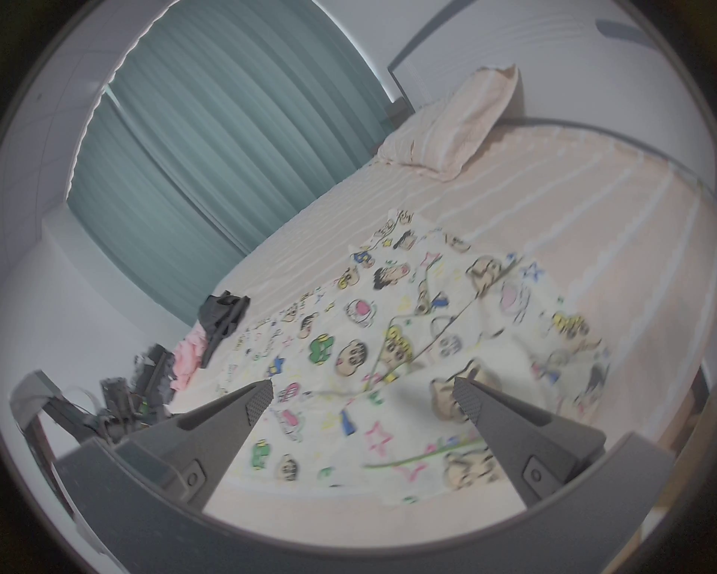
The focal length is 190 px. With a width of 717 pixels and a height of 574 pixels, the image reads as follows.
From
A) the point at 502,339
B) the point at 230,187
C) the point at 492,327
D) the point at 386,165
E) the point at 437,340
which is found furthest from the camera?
the point at 230,187

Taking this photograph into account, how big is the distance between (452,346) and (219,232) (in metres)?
1.93

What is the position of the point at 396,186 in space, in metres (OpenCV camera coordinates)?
(0.114, -0.302, 0.536)

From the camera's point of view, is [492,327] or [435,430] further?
[492,327]

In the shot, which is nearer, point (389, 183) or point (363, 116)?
point (389, 183)

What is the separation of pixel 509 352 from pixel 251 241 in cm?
186.8

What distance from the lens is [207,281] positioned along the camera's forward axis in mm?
1714

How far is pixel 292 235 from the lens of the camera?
871 millimetres

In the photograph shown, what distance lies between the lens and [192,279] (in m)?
1.66

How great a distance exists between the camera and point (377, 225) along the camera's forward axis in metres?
0.44

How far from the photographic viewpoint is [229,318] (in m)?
0.54

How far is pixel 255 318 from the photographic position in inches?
19.66

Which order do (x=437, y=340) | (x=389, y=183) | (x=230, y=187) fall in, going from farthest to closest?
1. (x=230, y=187)
2. (x=389, y=183)
3. (x=437, y=340)

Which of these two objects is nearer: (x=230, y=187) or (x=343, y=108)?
(x=343, y=108)

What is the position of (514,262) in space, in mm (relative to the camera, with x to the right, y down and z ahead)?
(169, -26, 173)

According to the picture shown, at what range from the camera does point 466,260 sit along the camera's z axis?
204 millimetres

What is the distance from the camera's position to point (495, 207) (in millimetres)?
262

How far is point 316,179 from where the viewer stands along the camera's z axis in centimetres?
137.5

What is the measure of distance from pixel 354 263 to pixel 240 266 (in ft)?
4.19

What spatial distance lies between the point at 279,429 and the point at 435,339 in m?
0.23

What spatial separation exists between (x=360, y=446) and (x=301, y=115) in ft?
5.58

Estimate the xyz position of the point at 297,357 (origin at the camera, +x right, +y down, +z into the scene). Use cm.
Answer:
(-10.1, 11.5, 30.0)

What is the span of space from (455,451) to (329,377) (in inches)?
6.23
